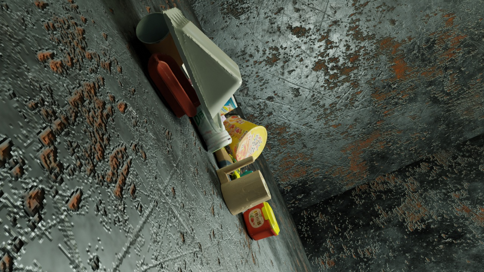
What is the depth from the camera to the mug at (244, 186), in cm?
87.7
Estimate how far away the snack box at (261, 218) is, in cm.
97.3
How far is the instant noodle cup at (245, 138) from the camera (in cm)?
108.9
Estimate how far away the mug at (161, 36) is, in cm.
76.6
